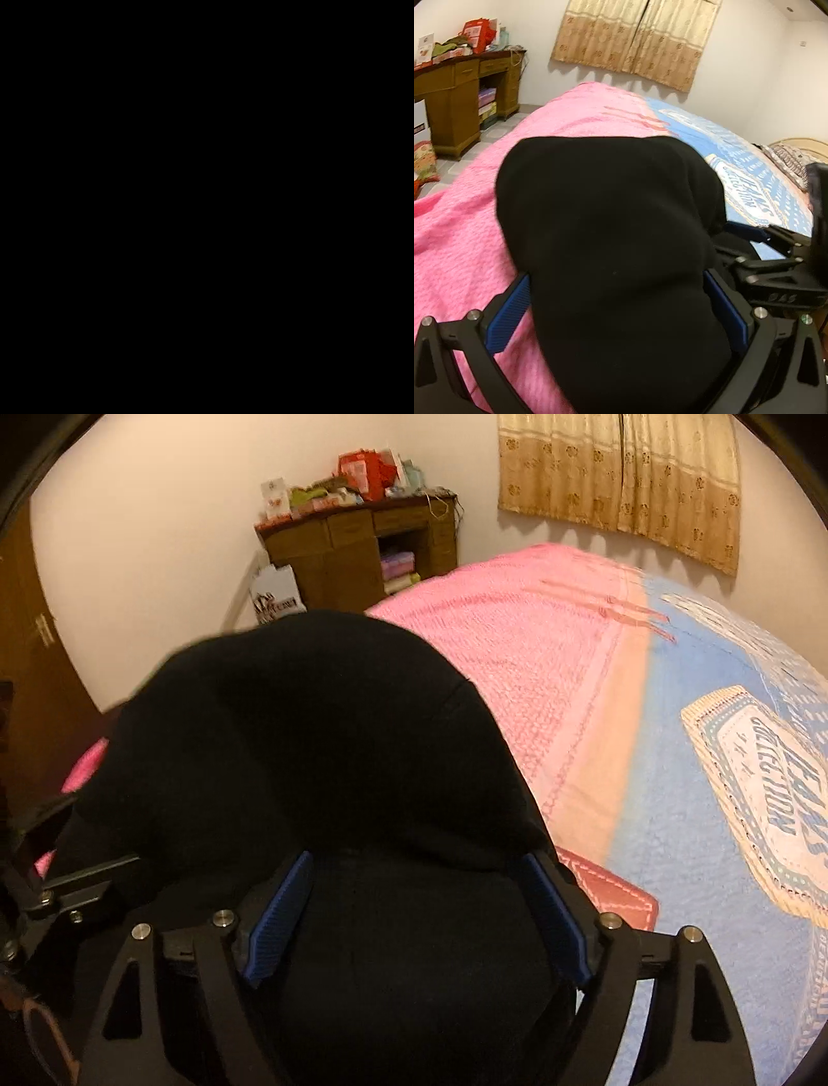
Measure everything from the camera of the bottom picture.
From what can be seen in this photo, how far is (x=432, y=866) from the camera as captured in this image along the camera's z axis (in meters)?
0.118

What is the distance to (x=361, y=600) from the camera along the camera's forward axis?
1.359 metres

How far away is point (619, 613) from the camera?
0.378 meters

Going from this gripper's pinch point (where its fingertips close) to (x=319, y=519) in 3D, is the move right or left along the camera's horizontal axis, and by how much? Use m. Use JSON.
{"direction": "left", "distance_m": 0.402}

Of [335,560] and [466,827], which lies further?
[335,560]

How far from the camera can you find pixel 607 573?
22.97 inches

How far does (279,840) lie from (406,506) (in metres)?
1.822

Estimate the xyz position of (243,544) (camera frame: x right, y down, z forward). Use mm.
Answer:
(-901, -1175, 1162)

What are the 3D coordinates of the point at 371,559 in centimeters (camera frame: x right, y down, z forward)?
(-22.0, -101.4, 127.3)

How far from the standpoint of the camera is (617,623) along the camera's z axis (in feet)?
1.138

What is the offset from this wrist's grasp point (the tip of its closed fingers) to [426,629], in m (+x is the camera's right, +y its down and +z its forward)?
(0.008, -0.185, 0.184)

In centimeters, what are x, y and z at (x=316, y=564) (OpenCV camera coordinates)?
(-43.1, -88.1, 111.2)

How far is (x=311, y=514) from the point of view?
93.4cm

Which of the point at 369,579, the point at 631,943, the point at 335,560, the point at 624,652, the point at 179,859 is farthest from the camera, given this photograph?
the point at 369,579

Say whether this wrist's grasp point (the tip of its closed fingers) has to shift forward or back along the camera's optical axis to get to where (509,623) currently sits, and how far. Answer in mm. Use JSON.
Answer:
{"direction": "forward", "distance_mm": 193}

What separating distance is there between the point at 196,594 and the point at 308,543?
64.2 cm

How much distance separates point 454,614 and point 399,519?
146.4 cm

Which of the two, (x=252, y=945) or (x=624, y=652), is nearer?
(x=252, y=945)

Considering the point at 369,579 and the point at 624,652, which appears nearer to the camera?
the point at 624,652

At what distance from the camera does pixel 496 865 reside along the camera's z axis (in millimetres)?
117

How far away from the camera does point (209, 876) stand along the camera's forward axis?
0.107 metres

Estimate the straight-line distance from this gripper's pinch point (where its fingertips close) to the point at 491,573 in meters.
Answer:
0.581

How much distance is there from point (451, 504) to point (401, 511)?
1.519 ft

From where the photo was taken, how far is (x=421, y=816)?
0.119 metres

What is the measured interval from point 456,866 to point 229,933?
0.083 meters

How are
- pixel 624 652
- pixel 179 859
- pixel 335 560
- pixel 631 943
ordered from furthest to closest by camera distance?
1. pixel 335 560
2. pixel 624 652
3. pixel 179 859
4. pixel 631 943

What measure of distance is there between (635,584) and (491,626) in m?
0.578
